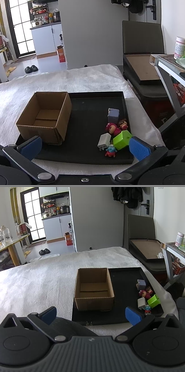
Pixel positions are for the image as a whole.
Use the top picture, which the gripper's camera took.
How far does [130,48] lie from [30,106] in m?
0.813

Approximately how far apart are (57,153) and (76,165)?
78mm

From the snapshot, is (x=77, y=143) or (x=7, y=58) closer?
(x=77, y=143)

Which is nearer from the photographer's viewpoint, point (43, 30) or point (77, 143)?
point (77, 143)

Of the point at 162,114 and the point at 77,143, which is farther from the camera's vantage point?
the point at 162,114

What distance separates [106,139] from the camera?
412 mm

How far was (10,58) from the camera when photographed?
290.0 cm

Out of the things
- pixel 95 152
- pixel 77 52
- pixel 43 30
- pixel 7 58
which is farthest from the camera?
pixel 7 58

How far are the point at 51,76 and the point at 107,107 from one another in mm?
507

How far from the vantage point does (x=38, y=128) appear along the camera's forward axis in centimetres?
37.7

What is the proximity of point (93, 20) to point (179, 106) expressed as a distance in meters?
1.429

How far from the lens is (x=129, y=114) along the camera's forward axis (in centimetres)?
53.0

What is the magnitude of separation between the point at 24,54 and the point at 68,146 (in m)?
3.346

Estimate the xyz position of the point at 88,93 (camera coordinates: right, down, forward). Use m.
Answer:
(-0.017, 0.004, 0.626)

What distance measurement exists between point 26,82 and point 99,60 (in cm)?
120.4

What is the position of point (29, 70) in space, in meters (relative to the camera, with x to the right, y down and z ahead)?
(-1.054, -0.389, 2.133)

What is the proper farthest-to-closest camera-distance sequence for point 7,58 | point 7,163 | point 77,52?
point 7,58 → point 77,52 → point 7,163

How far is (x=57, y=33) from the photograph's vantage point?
8.402 feet

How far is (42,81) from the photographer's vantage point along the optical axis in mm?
868

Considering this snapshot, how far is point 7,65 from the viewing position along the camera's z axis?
2688 millimetres

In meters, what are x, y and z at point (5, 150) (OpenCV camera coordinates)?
(-0.056, 0.036, 0.069)

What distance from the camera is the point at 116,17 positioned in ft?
5.143

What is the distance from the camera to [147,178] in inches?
1.95
